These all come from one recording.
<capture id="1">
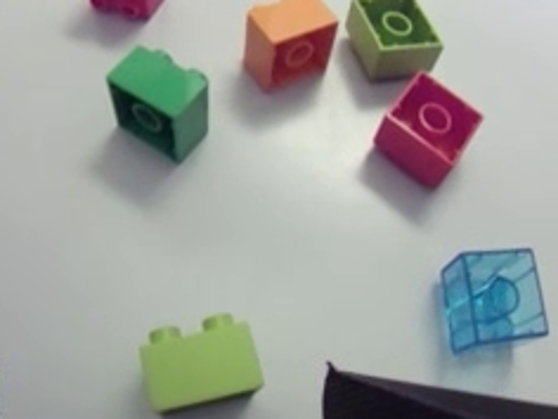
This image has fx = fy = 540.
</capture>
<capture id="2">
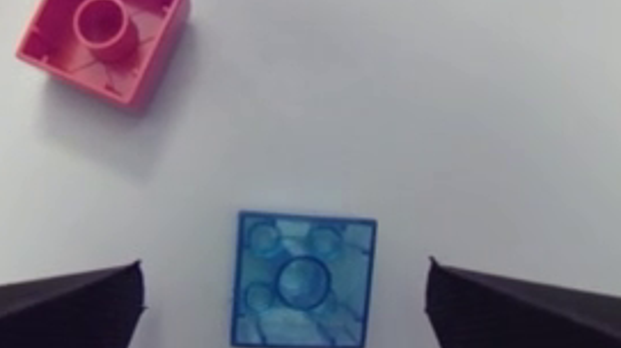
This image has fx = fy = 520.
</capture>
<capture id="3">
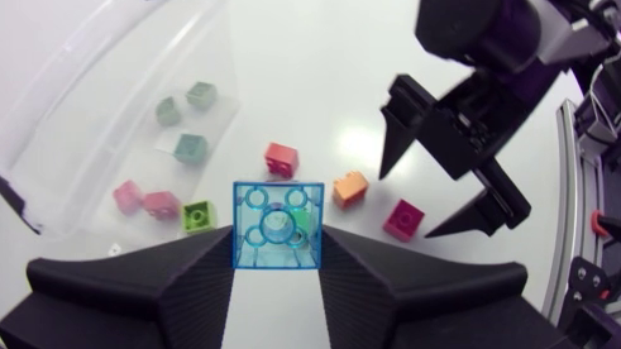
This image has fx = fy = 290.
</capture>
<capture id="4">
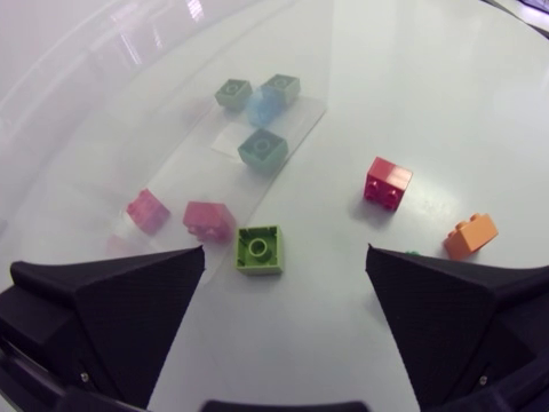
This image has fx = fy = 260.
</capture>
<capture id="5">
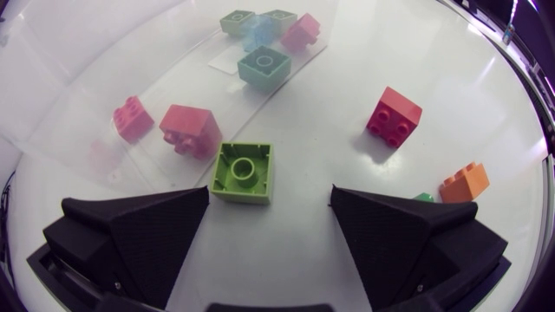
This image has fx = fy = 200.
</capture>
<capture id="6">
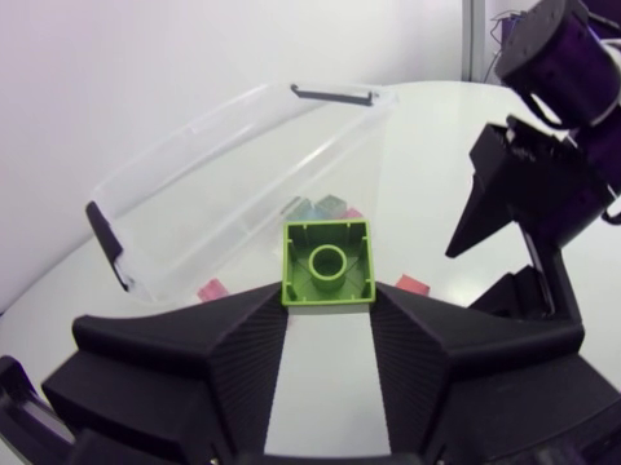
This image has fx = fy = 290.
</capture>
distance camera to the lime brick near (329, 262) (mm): 107
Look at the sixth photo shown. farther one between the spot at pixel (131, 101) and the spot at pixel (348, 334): spot at pixel (131, 101)
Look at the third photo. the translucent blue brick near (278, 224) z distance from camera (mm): 99
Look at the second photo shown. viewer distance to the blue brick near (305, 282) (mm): 118
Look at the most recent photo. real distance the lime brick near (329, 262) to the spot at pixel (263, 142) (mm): 299
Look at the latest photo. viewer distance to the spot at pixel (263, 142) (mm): 369
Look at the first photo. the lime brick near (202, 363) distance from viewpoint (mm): 141
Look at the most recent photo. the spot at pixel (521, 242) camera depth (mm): 307
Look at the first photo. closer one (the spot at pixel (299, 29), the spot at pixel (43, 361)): spot at pixel (43, 361)
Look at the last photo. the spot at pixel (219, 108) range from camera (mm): 309
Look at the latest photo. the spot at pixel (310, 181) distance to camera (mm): 197
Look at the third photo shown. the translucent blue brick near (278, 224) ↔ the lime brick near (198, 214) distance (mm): 220
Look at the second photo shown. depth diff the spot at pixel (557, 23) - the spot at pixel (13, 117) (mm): 29
